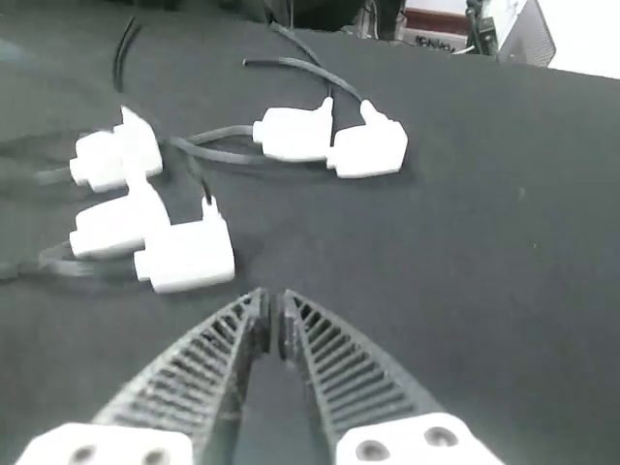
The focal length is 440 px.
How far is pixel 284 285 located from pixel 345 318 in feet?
0.133

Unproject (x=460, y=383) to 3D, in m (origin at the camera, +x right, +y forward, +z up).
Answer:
(0.084, 0.236, -0.084)

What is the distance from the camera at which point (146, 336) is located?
244mm

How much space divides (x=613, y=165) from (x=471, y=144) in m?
0.101

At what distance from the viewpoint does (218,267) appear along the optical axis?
0.820ft

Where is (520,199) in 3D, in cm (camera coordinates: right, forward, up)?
(14.6, 29.8, 1.8)

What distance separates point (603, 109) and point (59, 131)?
0.408 meters

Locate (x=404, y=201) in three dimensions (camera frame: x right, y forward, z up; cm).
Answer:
(6.7, 29.4, 1.6)

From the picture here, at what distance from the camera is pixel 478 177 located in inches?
12.05

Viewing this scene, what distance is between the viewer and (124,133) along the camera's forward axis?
0.920 ft

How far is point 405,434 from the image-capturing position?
75 millimetres

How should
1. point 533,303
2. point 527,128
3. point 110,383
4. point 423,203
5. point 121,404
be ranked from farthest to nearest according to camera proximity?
1. point 527,128
2. point 423,203
3. point 533,303
4. point 110,383
5. point 121,404

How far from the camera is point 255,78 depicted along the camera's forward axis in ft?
1.148

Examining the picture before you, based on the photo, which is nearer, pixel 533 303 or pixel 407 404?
pixel 407 404

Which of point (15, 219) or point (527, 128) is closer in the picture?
point (15, 219)

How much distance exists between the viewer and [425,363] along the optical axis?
241 mm

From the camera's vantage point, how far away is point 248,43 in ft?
1.216

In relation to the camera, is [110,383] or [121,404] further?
[110,383]

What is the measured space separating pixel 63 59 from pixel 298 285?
27.0 centimetres

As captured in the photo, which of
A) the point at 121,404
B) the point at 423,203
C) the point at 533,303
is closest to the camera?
the point at 121,404

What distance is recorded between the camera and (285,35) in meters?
0.374

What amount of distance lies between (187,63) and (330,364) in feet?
1.059

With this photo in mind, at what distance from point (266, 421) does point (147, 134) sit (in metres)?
0.196
